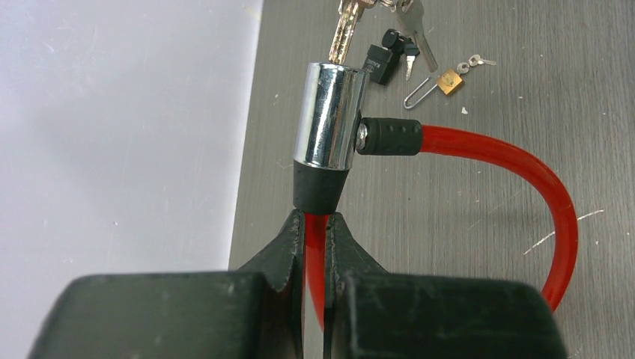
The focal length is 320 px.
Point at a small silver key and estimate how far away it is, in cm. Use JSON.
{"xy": [477, 60], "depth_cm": 40.7}
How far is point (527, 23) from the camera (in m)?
0.375
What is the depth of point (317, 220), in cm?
13.4
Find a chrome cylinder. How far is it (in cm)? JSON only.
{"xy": [336, 82], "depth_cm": 12.1}
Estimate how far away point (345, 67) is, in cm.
12.1
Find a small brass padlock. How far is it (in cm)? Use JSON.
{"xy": [451, 81], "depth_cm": 41.7}
